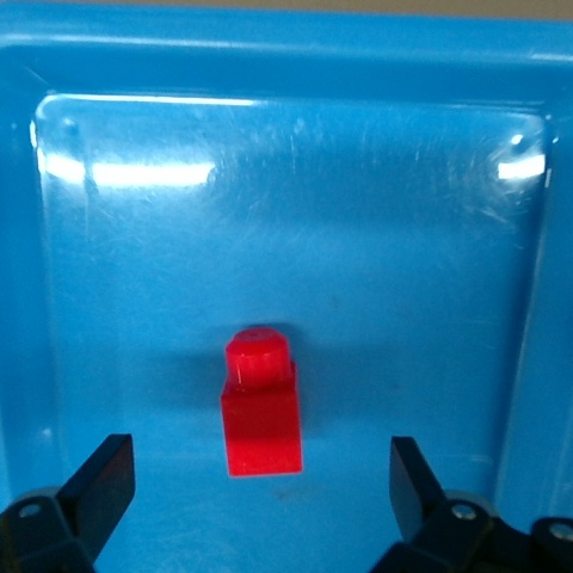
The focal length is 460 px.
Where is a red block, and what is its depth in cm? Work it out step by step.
Location: (258, 400)
Edges: (254, 329), (265, 474)
Size in pixels = sqrt((265 - 254)^2 + (474 - 329)^2) = 145 px
Physical size: about 6.0 cm
Distance from the camera = focal length * physical size / size in pixels = 460 * 6.0 / 145 = 19.0 cm
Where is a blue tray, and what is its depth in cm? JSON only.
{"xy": [414, 193], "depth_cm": 19.5}
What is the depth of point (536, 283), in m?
0.203
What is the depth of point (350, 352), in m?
0.213
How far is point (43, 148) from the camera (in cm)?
19.0
